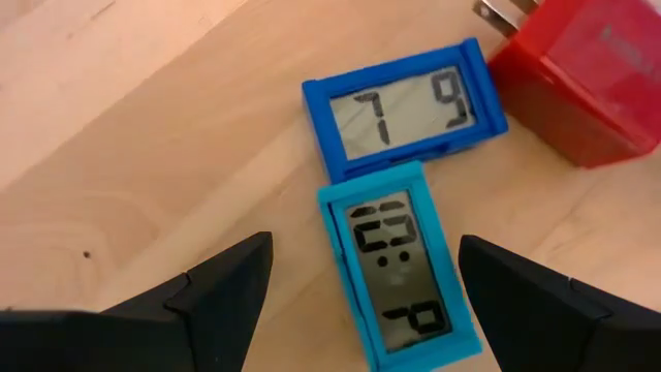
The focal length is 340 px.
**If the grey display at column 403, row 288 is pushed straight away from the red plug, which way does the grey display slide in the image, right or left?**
left

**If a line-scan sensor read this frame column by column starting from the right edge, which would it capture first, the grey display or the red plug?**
the red plug

